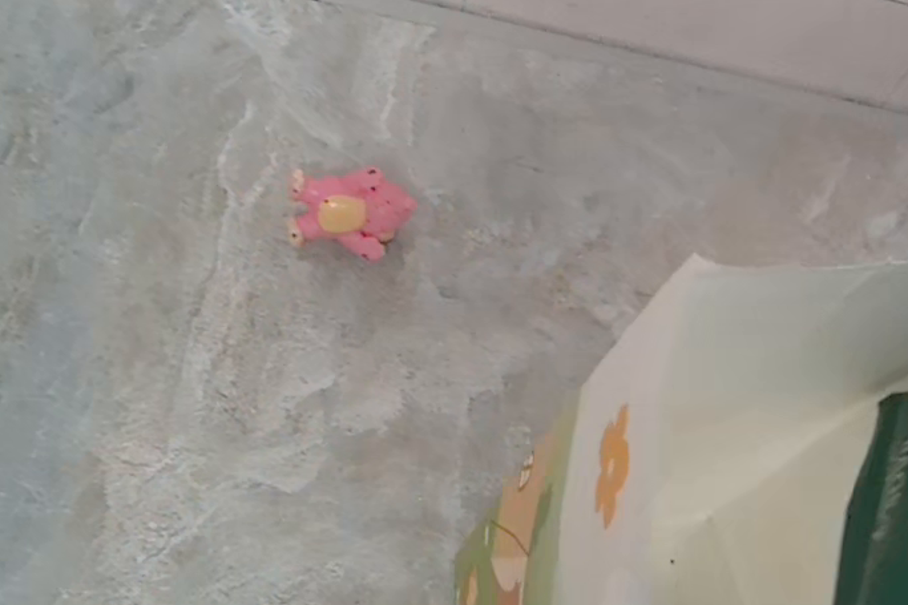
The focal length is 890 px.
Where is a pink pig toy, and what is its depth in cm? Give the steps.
Position in the image: (362, 209)
Edges: (306, 210), (408, 216)
Apparent span = √((408 - 306)² + (216 - 210)²) = 102 px
Actual span ≈ 5.2 cm
Depth = focal length × actual span / apparent span = 890 × 5.2 / 102 = 45.4 cm
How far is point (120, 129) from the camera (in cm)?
48.3
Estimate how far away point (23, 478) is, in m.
0.385
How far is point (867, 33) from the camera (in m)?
0.629
